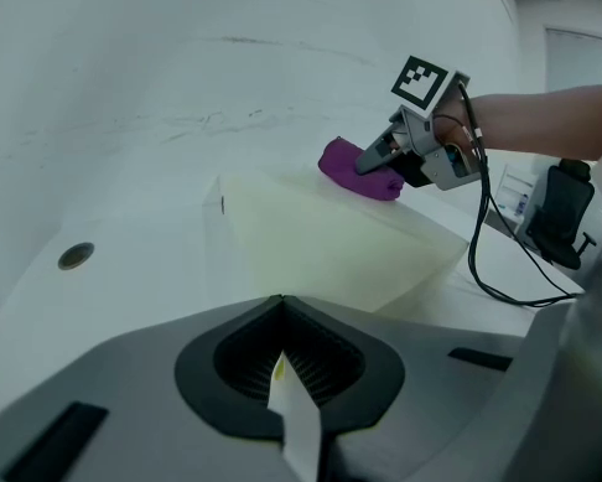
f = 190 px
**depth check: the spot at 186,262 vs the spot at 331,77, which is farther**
the spot at 331,77

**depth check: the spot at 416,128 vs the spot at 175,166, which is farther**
the spot at 175,166

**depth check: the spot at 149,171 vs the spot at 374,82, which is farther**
the spot at 374,82

